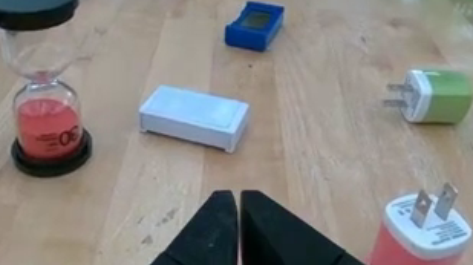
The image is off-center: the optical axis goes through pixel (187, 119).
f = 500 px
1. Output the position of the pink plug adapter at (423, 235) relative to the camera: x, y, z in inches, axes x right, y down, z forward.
(3.7, 1.8, 7.8)
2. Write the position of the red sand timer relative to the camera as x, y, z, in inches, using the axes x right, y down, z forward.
(-2.8, -2.1, 9.0)
